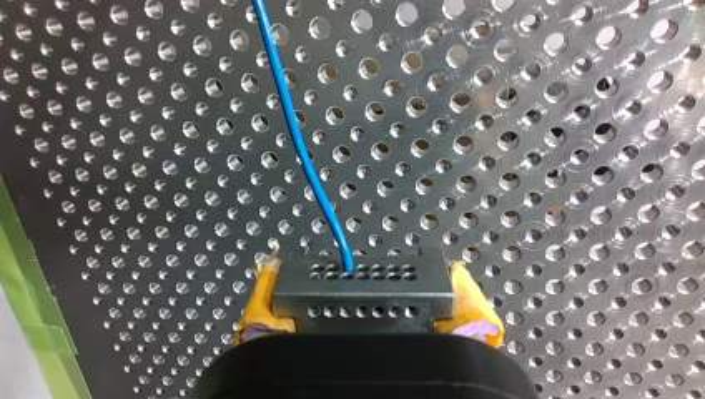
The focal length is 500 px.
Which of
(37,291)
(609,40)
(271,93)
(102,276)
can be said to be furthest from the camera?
(37,291)

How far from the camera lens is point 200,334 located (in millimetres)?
339

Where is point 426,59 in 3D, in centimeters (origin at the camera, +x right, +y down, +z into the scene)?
(3.2, -6.9, 22.3)

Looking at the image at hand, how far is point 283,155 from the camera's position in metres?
0.26

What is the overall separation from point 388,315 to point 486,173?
14.3 centimetres

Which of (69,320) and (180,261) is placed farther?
(69,320)

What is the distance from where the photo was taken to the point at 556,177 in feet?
0.78

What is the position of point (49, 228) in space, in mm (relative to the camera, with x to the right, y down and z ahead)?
(-196, 10, 322)

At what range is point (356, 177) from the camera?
0.26 m

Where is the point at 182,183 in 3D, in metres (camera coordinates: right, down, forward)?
(-0.097, -0.017, 0.283)

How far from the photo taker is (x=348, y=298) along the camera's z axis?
114mm

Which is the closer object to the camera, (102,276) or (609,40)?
(609,40)

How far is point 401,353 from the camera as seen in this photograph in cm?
8.1

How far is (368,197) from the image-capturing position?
0.852 feet

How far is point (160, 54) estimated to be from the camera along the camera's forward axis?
9.89 inches

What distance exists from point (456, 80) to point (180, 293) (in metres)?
0.21

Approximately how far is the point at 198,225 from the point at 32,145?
0.11 m

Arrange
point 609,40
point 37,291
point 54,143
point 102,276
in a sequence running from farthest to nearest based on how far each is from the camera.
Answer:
1. point 37,291
2. point 102,276
3. point 54,143
4. point 609,40

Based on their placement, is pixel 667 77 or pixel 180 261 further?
pixel 180 261

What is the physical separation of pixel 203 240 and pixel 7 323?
7.97 inches

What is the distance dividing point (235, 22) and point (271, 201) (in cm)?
9.3

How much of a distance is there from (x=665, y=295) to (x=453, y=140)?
0.430 ft

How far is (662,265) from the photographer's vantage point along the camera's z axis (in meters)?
0.24
